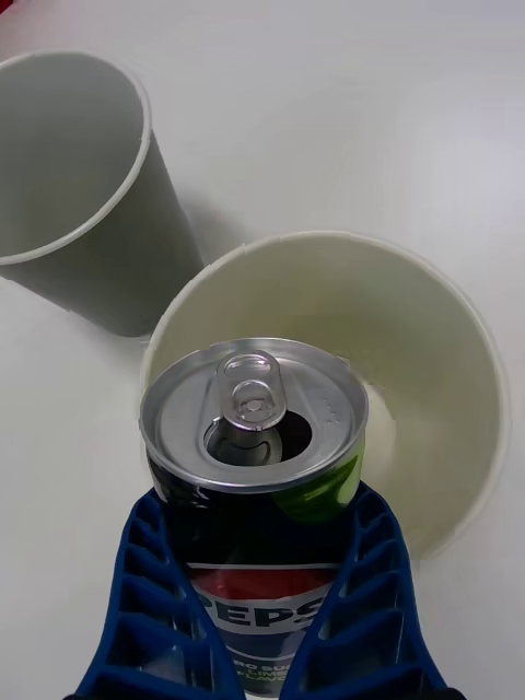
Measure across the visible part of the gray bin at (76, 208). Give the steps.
Actual size: about 25.4 cm
Edge pixels: (101, 59), (101, 326)
Apparent size = 326 - 59 = 267 px
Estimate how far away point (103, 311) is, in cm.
43.2
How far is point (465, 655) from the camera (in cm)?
38.1
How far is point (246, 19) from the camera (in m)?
0.661
